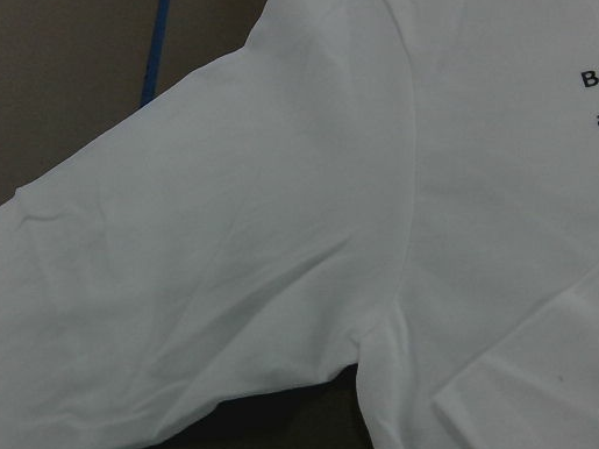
The distance from the camera to the spot at pixel [190, 157] exceeds that to the spot at pixel [206, 337] by 2.2 in.
Given the spot at pixel [287, 383] and the spot at pixel [585, 327], the farther one from the lens is the spot at pixel [287, 383].
Depth-wise, of the spot at pixel [350, 1] and the spot at pixel [489, 354], the nearer is the spot at pixel [489, 354].
By my estimate, the spot at pixel [43, 78] is 16.0 in from the camera.
The actual distance between the spot at pixel [350, 1] and the spot at pixel [43, 78] is close to 9.6 in.
Between the spot at pixel [585, 327] and the spot at pixel [287, 383], the distance is 4.6 in.
The vector from the spot at pixel [489, 354] to the spot at pixel [190, 157] has a length of 7.6 in.
